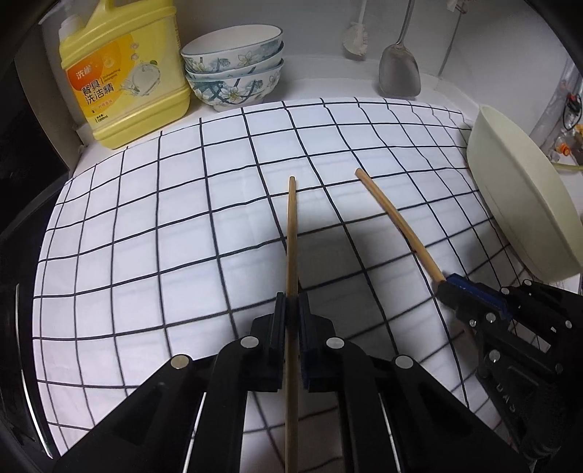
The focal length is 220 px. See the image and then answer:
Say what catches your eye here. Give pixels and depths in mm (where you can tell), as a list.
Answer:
- white brush (356, 40)
- metal spatula (399, 69): 236 mm
- yellow detergent bottle (128, 72)
- dark grid (181, 217): 160 mm
- wooden chopstick (292, 233): 151 mm

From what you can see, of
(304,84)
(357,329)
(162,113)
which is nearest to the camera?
(357,329)

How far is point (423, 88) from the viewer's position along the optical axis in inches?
13.82

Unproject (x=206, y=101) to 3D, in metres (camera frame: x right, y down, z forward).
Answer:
(-0.099, -0.165, 0.208)

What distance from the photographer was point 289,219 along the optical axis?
157 millimetres

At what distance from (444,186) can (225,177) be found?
0.735ft

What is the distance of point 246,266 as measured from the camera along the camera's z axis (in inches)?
5.74

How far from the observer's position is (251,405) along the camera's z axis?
10.4 centimetres

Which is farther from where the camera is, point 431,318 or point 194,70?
point 194,70

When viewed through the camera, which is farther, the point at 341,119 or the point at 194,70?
the point at 341,119

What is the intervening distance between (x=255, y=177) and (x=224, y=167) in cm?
3.1

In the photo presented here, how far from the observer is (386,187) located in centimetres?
18.6

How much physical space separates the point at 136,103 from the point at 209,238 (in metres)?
0.194

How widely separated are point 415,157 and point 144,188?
28.3 centimetres

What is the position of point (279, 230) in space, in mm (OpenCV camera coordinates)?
(-9, -9, 159)

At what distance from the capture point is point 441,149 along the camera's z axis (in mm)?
228

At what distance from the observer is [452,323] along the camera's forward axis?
13.1cm

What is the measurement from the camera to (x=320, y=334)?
84 mm
